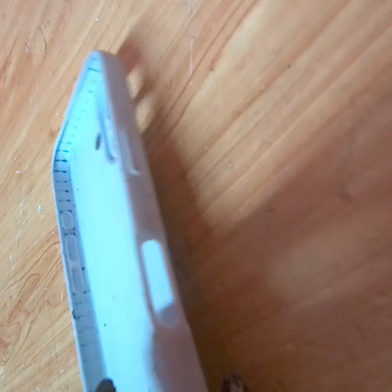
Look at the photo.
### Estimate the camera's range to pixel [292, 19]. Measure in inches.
4 in

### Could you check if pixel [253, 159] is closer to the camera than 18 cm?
yep

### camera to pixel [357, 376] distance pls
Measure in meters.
0.08 m

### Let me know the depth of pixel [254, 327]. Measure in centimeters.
10 cm

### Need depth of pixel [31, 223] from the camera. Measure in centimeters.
22 cm

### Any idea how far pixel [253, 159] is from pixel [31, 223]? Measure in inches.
6 in

